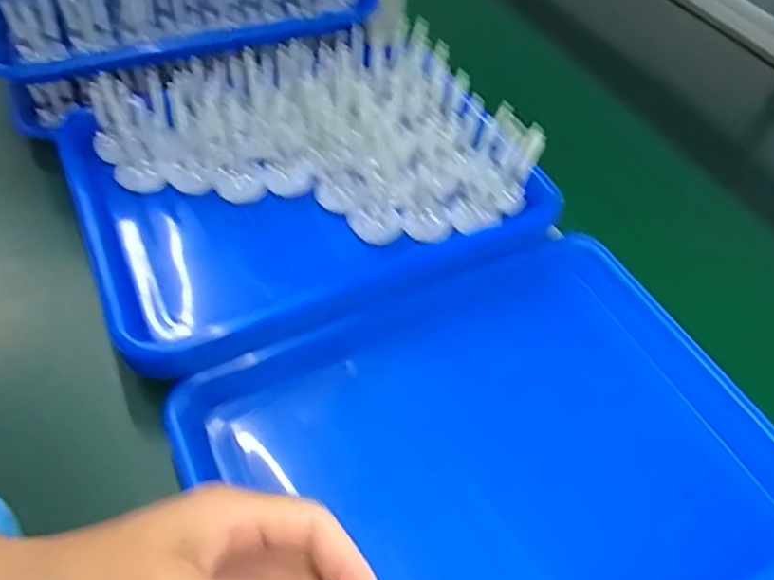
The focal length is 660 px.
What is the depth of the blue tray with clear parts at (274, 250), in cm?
50.9
